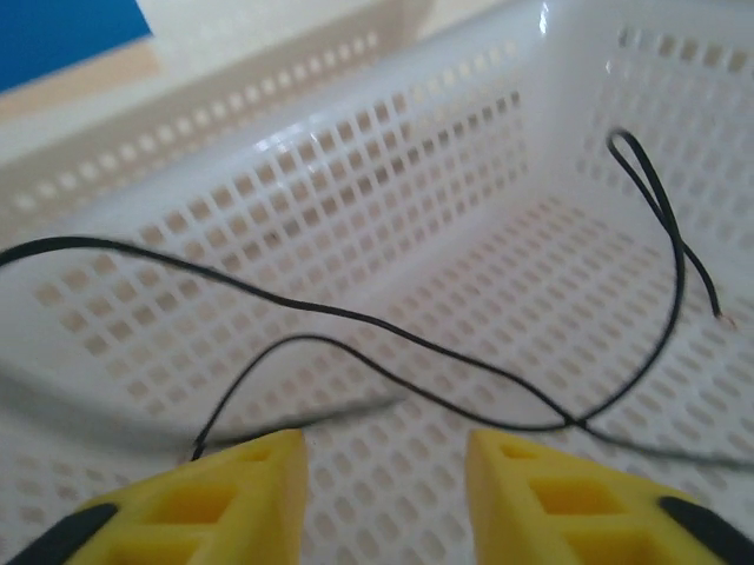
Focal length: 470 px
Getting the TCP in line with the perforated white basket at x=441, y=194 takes 32 millimetres right and 4 millimetres up.
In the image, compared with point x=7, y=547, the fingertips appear higher.
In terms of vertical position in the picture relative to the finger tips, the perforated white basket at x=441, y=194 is further up.
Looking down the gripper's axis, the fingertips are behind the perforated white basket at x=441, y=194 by 184 millimetres.
